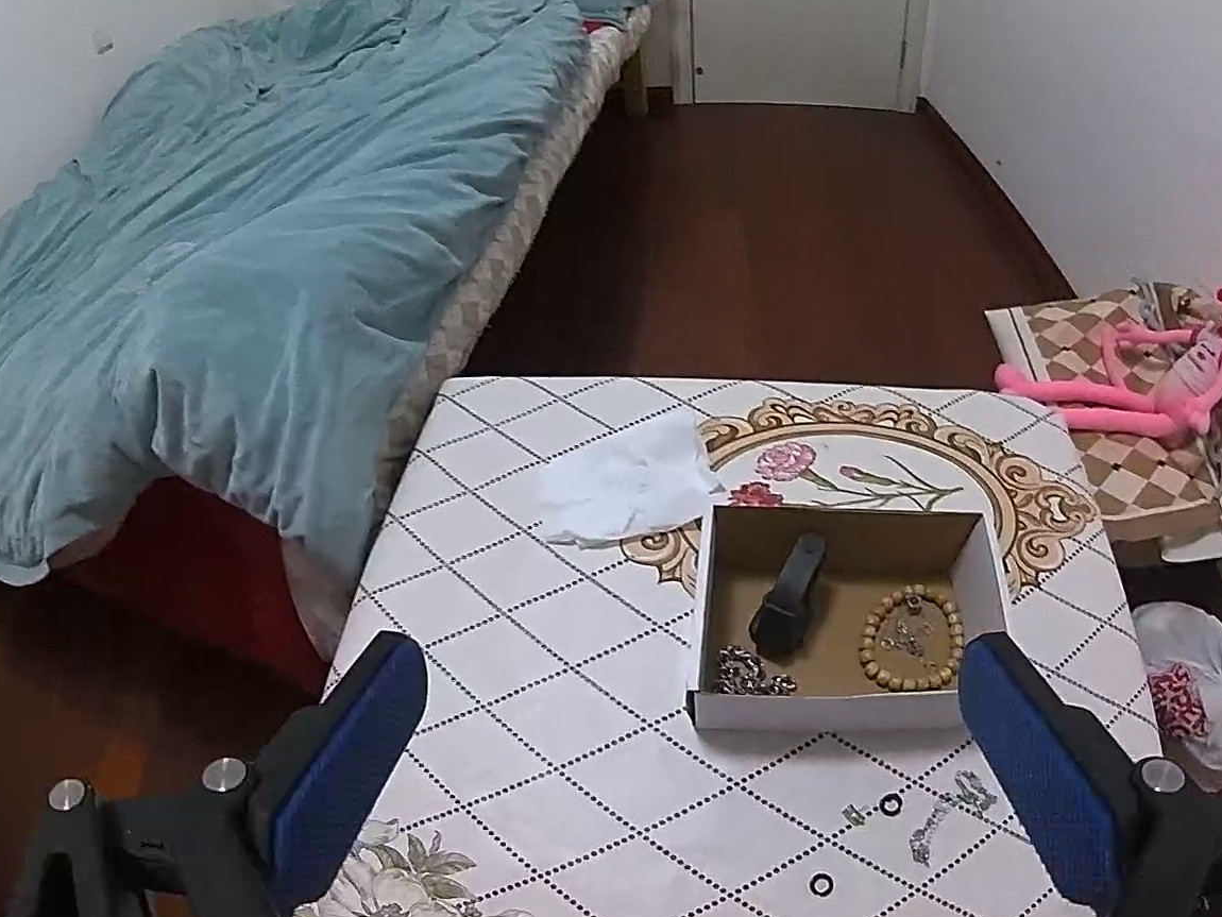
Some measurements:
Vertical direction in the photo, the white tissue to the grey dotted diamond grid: down.
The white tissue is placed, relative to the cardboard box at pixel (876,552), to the left in this shot.
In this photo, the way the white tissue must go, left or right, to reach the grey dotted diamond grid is right.
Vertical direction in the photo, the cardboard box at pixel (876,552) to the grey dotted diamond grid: down.
